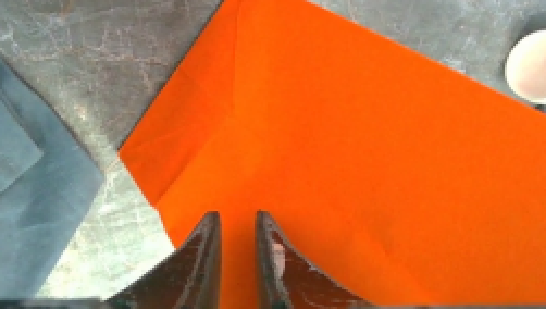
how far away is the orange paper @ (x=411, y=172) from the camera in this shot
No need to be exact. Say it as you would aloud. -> Thirteen centimetres
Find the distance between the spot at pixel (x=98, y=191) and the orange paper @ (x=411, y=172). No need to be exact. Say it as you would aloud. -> Fifteen centimetres
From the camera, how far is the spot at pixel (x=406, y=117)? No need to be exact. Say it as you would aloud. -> Thirteen centimetres
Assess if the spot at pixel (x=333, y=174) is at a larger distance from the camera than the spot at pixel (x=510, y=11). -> Nope
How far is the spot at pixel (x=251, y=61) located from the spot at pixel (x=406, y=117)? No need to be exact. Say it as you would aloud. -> Seven centimetres
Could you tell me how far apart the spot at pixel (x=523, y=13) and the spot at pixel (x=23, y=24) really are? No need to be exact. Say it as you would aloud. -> Forty centimetres
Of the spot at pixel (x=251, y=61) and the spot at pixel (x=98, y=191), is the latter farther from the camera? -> Yep
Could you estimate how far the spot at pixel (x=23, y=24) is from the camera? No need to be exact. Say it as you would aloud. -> Sixteen centimetres
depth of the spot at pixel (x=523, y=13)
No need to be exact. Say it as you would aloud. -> Thirty-nine centimetres
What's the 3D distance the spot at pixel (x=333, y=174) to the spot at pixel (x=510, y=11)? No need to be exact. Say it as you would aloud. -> Thirty-three centimetres
